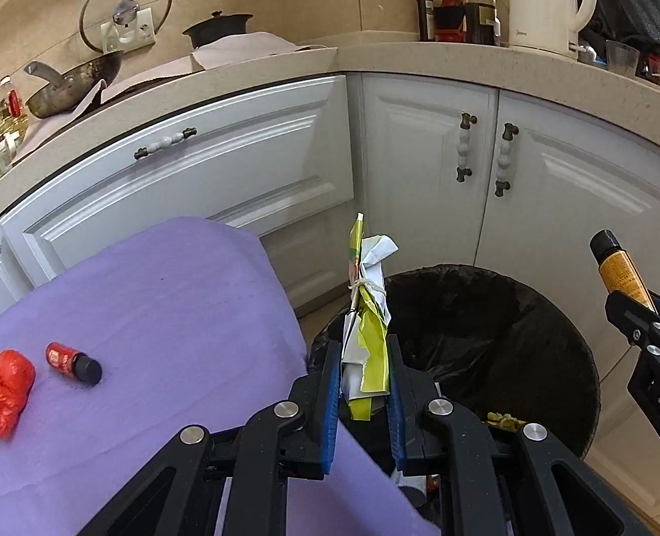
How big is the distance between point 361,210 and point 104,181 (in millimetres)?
636

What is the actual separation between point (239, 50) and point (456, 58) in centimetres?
50.1

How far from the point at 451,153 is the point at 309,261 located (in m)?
0.507

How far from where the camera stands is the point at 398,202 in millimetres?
677

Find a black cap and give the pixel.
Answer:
(87, 370)

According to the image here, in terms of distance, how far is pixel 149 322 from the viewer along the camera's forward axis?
22.1 cm

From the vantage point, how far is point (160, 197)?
0.510 meters

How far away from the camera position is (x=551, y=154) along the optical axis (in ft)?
1.062

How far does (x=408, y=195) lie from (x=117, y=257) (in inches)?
21.83

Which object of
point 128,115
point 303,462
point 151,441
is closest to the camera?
point 303,462

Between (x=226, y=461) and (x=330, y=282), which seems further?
(x=330, y=282)

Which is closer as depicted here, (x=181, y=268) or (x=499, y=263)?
(x=181, y=268)

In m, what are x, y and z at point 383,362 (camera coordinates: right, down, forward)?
(0.018, 0.033, 0.103)

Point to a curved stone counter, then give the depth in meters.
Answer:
(459, 61), 0.351 meters

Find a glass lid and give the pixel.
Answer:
(126,10)

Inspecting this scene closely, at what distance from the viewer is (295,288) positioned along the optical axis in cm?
90.2

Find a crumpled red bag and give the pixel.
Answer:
(6, 393)

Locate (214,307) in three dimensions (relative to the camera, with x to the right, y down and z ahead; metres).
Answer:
(-0.088, 0.030, 0.224)

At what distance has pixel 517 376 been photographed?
11.20 inches

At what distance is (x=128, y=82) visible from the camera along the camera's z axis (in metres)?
0.447

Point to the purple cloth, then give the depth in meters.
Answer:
(156, 313), 0.228 meters

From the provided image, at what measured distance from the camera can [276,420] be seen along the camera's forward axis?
7.4 centimetres

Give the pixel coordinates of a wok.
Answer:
[71, 86]
